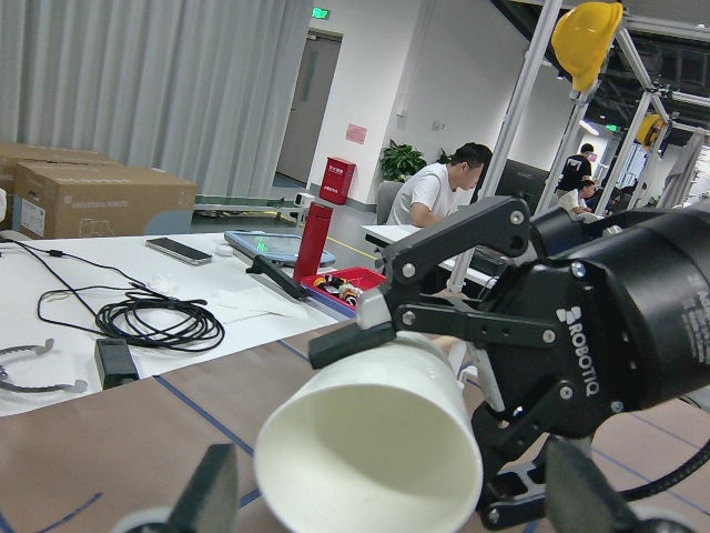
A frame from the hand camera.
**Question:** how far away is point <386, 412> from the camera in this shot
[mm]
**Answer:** 190mm

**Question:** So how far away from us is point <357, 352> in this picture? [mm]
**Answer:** 219mm

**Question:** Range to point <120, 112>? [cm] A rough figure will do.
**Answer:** 356cm

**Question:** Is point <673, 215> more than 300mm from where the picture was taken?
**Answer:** no

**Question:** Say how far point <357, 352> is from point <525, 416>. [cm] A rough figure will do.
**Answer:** 8cm

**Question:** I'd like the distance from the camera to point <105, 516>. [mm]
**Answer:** 469mm

